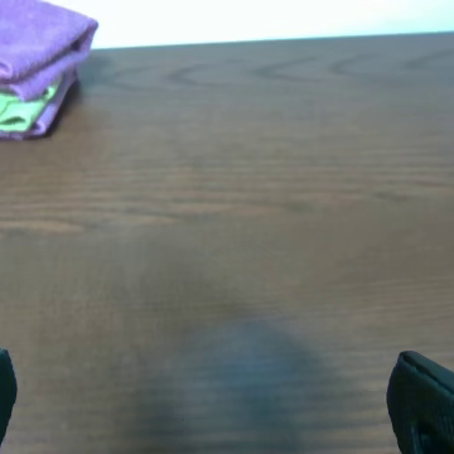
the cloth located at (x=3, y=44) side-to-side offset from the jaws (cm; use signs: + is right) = -18.1
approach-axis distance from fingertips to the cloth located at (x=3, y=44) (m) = 0.340
